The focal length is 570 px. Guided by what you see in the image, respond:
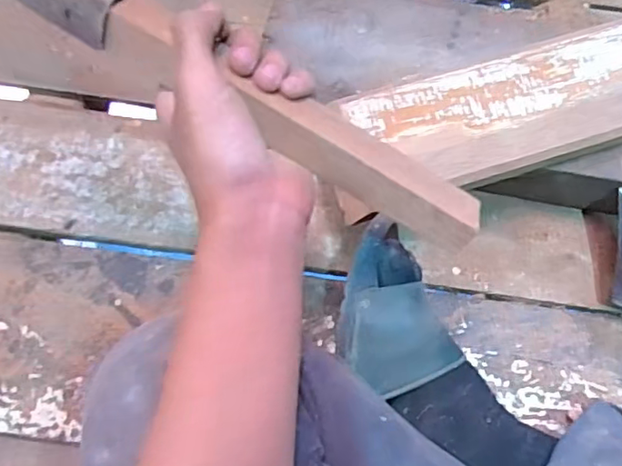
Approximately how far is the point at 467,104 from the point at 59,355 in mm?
428

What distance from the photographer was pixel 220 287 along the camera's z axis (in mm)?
267

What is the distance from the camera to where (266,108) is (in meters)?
0.302

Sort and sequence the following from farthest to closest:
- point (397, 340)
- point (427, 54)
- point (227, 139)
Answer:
1. point (427, 54)
2. point (397, 340)
3. point (227, 139)

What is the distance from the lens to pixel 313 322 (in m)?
0.538

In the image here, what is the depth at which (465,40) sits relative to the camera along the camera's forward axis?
1.670ft

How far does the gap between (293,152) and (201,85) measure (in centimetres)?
6.2

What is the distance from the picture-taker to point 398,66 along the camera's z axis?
0.510m

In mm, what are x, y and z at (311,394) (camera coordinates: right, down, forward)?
(2, 92, 329)

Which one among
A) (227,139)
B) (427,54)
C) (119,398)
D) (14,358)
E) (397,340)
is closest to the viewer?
(227,139)

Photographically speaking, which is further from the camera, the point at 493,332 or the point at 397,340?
the point at 493,332

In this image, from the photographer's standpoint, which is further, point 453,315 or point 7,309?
point 7,309

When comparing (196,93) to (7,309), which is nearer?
(196,93)

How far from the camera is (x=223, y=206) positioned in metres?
0.273

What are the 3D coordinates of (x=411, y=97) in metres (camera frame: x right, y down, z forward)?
(0.085, -0.113, 0.469)

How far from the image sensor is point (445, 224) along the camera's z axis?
309mm

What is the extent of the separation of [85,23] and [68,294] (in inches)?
13.35

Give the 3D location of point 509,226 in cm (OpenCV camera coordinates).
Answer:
(19.5, -0.6, 53.7)

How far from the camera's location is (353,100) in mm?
475

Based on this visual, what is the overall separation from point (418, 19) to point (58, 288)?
42.1 centimetres

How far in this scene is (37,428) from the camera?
21.52 inches

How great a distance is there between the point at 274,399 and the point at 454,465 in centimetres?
17.5
